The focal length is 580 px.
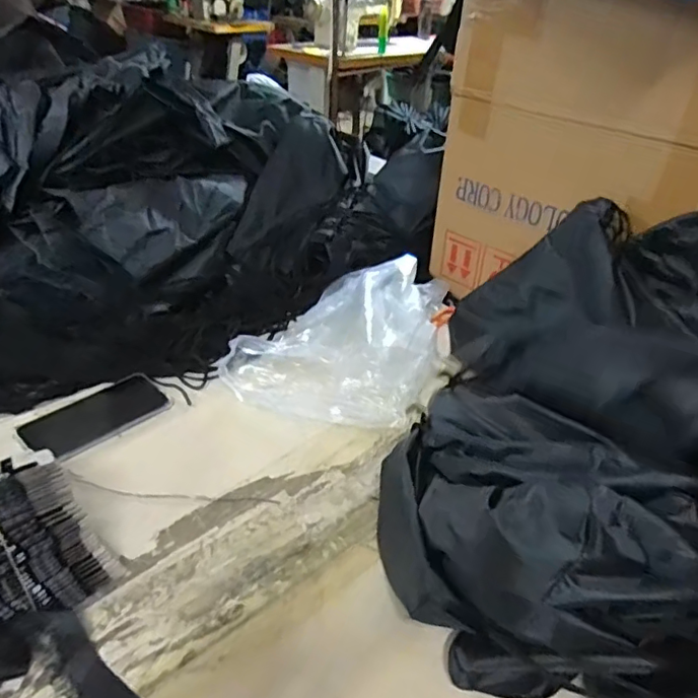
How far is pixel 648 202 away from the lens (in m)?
0.664

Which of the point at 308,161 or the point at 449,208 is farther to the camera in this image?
the point at 308,161

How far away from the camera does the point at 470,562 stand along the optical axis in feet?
1.269

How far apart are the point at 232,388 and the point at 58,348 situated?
227 millimetres

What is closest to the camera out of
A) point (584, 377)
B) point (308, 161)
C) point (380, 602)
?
point (584, 377)

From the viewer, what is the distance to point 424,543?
0.440m

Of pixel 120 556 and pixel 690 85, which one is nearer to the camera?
pixel 120 556

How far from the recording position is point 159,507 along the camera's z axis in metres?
0.557

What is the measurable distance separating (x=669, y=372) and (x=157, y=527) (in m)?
0.451

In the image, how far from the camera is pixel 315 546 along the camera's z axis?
0.534 m

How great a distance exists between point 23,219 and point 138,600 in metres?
0.597

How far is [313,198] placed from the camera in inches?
41.06

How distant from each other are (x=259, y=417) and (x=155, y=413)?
0.394 ft

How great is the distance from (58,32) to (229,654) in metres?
1.484

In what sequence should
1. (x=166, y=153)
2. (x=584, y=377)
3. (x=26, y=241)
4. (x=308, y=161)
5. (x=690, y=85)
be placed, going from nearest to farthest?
(x=584, y=377) < (x=690, y=85) < (x=26, y=241) < (x=166, y=153) < (x=308, y=161)

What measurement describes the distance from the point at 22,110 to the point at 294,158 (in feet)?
1.573

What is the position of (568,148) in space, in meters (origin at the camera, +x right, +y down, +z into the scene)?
(0.268, -0.244, 0.707)

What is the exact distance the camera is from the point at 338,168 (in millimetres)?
1080

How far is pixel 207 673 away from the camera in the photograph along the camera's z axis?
439mm

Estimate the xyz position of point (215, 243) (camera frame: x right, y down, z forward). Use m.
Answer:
(-0.206, -0.162, 0.893)

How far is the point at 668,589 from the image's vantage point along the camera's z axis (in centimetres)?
35.1

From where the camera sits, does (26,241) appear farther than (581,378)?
Yes

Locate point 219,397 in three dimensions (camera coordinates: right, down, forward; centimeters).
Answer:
(-15.3, 5.7, 68.7)
